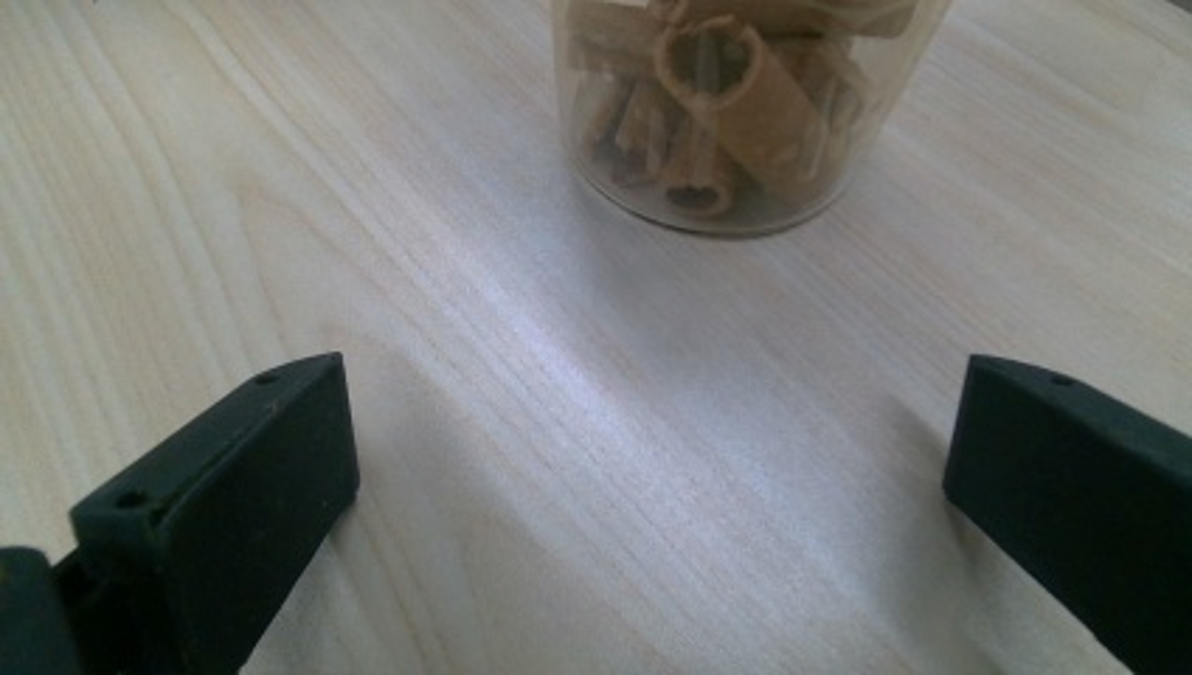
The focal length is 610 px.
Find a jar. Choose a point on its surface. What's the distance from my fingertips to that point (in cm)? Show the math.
Where the fingertips would meet: pixel (642, 384), depth ≈ 11.2 cm
Jar: pixel (729, 94), depth ≈ 9.2 cm
Ahead = object depth - fingertip depth = 9.2 - 11.2 = -2.0 cm
Right of the fingertips ≈ 1.2 cm
Down from the fingertips ≈ -4.5 cm
Distance = √(ahead² + right² + down²) = √((-2.0)² + 1.2² + (-4.5)²) = 5.1 cm
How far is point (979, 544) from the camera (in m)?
0.092
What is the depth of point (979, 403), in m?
0.079
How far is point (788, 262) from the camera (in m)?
0.115
